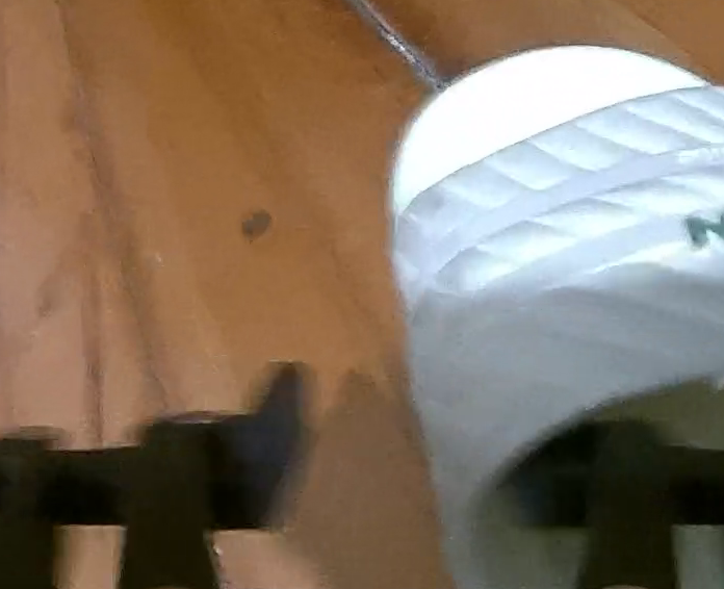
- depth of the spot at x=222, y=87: 32.1 centimeters
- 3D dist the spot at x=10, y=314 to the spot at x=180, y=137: 10.7 centimeters
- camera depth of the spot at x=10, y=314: 31.3 centimeters
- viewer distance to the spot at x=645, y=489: 8.2 centimeters
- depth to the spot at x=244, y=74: 31.9 centimeters
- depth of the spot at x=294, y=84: 30.0 centimeters
